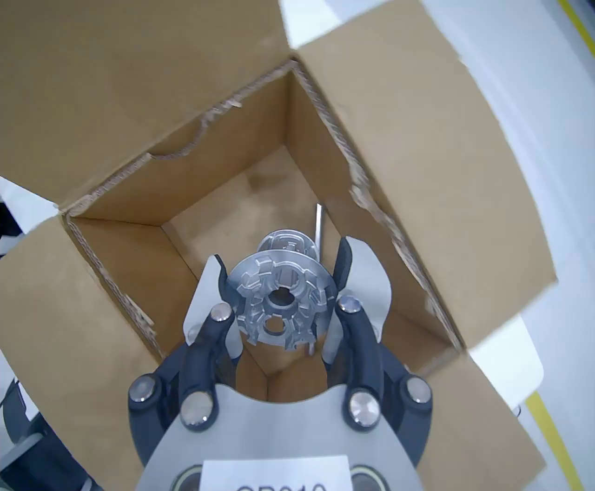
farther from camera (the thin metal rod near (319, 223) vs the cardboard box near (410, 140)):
thin metal rod
